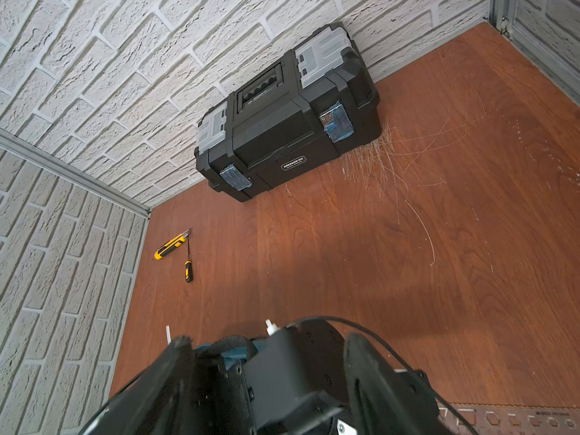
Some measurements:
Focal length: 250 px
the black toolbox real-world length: 0.39 m
